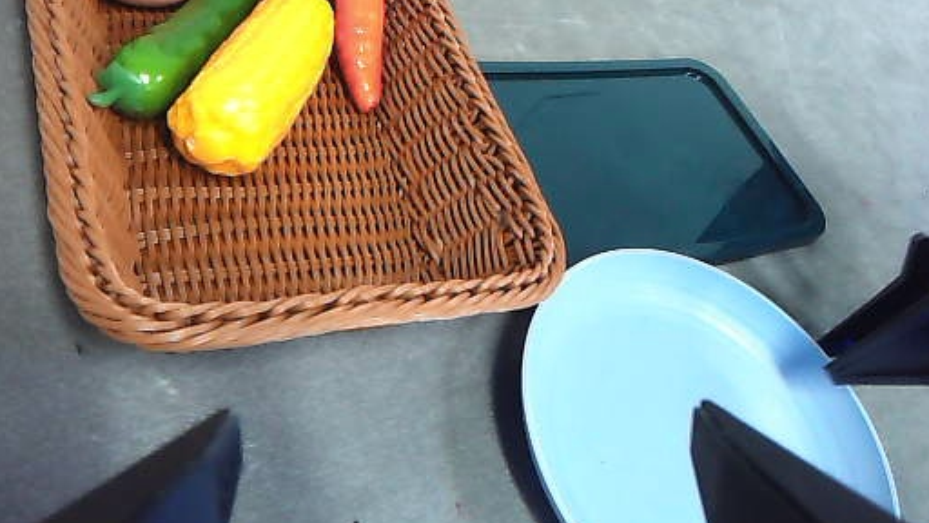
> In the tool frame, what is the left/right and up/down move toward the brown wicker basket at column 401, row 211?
34 mm left / 62 mm down
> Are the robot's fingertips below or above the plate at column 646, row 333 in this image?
Below
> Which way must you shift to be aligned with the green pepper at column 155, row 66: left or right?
Left
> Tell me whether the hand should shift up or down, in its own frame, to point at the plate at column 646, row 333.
Down
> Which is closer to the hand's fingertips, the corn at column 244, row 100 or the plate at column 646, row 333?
The corn
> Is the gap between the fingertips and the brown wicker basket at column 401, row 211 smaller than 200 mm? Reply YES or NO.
NO
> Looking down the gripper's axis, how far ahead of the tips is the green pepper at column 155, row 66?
247 mm
